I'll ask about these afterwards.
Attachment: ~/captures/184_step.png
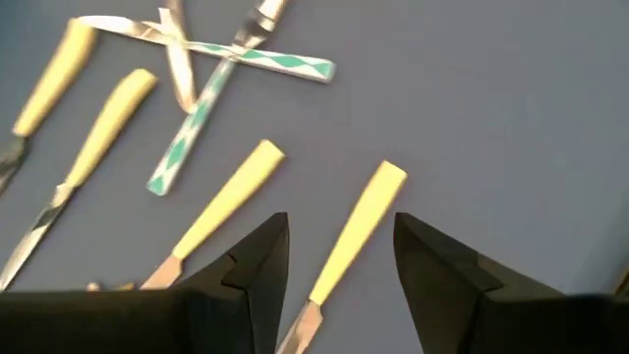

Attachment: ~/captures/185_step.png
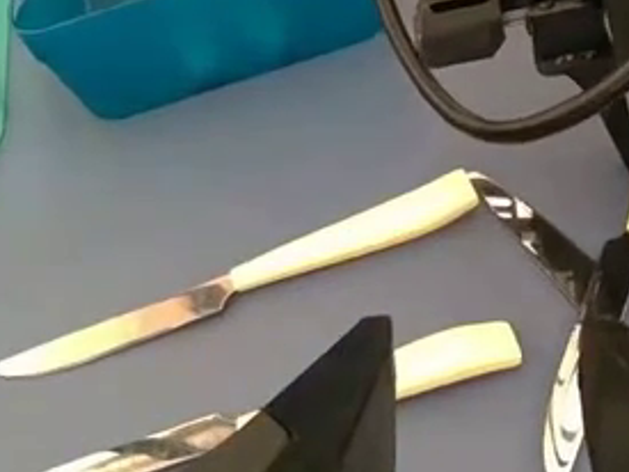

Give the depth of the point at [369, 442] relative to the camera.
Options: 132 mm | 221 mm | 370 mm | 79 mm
79 mm
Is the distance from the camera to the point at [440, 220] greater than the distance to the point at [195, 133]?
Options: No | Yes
No
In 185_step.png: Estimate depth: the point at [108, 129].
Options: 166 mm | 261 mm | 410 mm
410 mm
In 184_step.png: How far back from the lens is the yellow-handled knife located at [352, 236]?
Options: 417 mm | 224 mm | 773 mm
224 mm
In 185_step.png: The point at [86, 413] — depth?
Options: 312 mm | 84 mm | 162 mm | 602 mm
312 mm
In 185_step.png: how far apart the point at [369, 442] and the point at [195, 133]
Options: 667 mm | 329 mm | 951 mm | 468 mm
329 mm
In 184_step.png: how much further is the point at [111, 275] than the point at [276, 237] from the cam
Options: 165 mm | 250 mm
165 mm
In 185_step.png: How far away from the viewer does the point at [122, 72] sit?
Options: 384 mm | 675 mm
384 mm
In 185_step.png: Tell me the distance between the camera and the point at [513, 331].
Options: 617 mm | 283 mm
283 mm
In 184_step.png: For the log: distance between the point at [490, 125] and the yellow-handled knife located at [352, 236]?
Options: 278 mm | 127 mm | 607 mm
127 mm
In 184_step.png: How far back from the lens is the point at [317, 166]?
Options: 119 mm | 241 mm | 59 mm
241 mm
